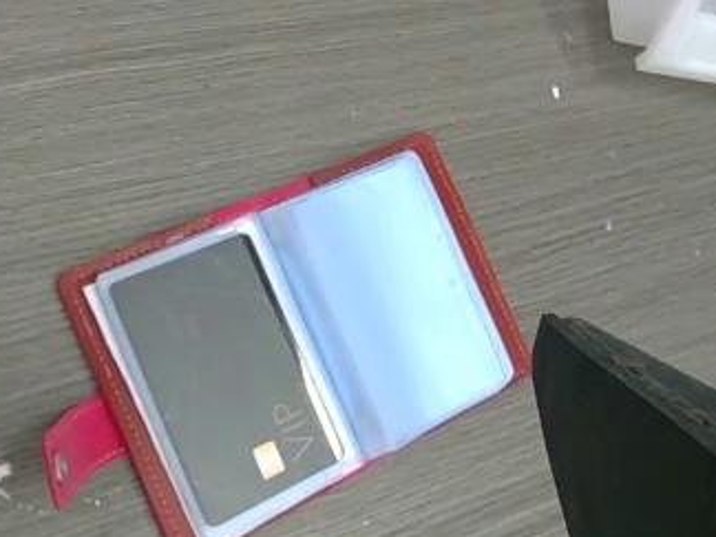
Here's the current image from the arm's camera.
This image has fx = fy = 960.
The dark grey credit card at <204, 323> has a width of 5.2 cm.
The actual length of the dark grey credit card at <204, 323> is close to 8.5 cm.
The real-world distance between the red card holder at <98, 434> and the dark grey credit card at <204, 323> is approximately 5.0 cm.
